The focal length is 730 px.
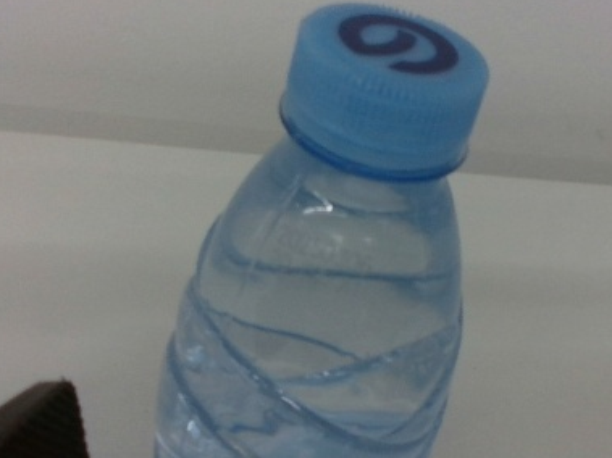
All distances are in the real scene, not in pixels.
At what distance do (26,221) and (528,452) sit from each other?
22.1 centimetres

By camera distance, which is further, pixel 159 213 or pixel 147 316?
pixel 159 213

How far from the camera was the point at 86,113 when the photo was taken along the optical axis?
41.6cm

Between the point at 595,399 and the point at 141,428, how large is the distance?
0.185 meters

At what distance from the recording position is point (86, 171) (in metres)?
0.342

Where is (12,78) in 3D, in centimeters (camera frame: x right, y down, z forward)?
(-15.6, -8.0, 39.7)

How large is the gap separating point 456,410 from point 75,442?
189 millimetres

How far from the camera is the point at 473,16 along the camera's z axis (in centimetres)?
41.2

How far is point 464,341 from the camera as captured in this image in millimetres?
308

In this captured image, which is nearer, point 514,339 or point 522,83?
point 514,339

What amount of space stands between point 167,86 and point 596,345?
262mm

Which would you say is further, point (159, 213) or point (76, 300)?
point (159, 213)

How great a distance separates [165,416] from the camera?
24.7cm

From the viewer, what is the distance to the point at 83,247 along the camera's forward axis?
0.303 m

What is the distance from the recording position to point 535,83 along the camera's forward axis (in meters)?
0.448

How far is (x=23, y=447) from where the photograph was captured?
0.103 meters

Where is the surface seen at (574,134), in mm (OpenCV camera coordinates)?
(176, -62, 477)
